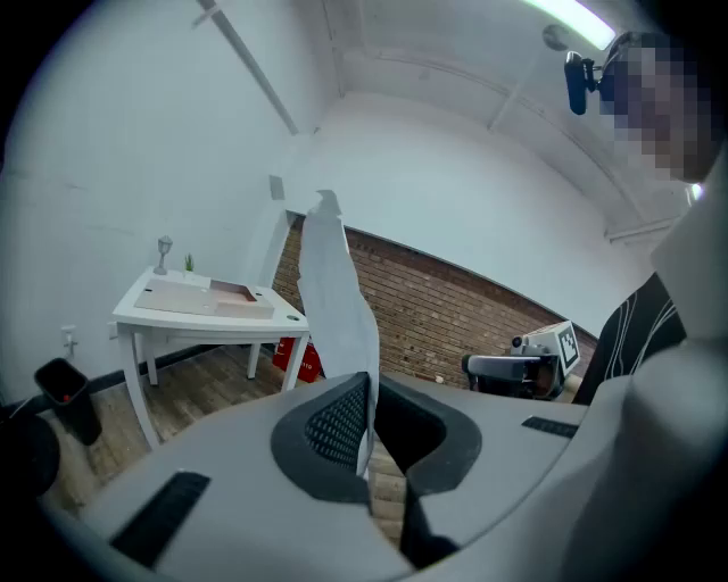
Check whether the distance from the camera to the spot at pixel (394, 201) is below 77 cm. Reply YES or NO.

NO.

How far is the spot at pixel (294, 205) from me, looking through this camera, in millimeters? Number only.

1372

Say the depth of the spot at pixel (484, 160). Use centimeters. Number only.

116.1

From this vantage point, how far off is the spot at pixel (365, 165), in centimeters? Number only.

127.4

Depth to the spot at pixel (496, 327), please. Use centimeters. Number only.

137.0

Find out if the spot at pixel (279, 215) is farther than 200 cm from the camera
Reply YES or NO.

NO.

